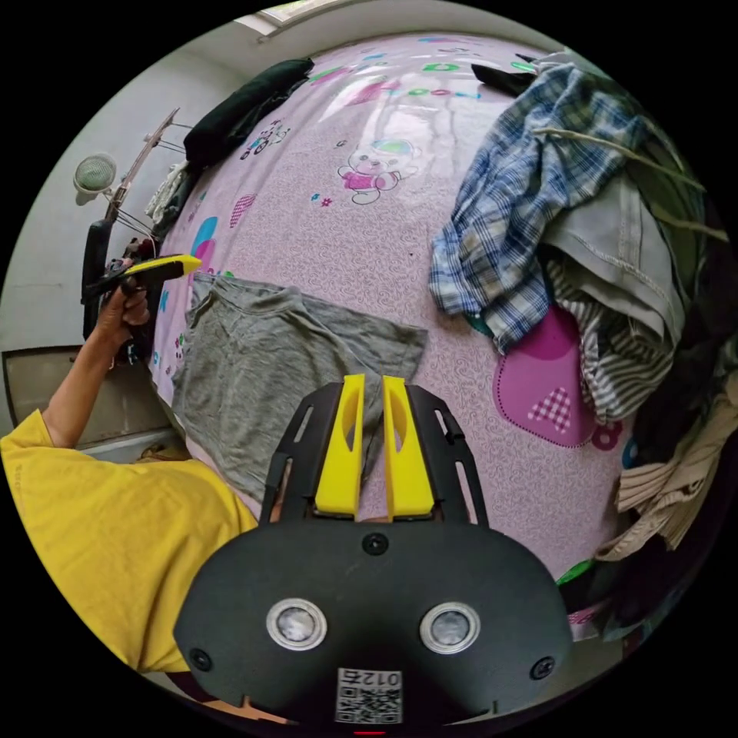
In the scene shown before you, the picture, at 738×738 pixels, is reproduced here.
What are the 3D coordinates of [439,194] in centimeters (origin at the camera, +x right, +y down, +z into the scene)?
(8.4, -21.2, 19.3)

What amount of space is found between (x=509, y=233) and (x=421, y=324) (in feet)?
0.415

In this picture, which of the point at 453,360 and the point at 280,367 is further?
the point at 280,367

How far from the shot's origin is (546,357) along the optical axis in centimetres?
16.5

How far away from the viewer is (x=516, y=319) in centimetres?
16.4

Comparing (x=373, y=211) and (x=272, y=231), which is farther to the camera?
(x=272, y=231)

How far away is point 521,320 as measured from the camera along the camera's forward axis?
16.2cm

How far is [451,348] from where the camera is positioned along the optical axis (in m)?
0.201

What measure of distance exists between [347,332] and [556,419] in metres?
0.238

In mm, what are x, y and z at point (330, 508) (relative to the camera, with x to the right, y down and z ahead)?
(-11, 40, 58)

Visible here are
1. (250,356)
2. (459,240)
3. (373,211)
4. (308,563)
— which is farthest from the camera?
(250,356)

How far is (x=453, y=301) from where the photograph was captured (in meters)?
0.180

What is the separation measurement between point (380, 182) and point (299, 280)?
0.568ft

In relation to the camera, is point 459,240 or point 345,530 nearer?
point 345,530

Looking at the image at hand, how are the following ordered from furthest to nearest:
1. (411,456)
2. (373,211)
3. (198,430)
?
(198,430) > (373,211) > (411,456)

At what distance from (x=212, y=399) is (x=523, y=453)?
1.584 feet

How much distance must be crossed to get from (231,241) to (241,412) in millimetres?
339

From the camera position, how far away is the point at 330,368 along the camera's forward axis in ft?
0.794

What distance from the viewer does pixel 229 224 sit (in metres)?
0.347

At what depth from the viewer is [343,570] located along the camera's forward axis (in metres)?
0.038

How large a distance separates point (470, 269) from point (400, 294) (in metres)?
0.076

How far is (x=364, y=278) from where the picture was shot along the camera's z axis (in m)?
0.231

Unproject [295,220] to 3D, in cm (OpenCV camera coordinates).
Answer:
(-10.8, -23.4, 26.6)
